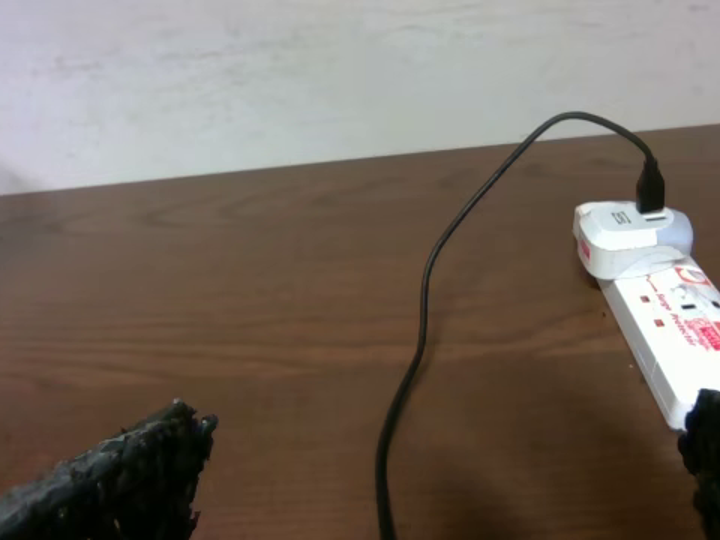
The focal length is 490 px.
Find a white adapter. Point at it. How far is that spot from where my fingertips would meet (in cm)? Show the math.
Where the fingertips would meet: at (429, 446), depth: about 9.5 cm
White adapter: at (633, 245), depth: about 31.2 cm
Forward = object depth - fingertip depth = 31.2 - 9.5 = 21.7 cm
Right of the fingertips: about 13.1 cm
Down from the fingertips: about -4.9 cm
Straight-line distance = sqrt(forward^2 + right^2 + down^2) = sqrt(21.7^2 + 13.1^2 + (-4.9)^2) = 25.8 cm
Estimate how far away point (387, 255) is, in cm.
42.3
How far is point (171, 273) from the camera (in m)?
0.436
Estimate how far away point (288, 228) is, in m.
0.481
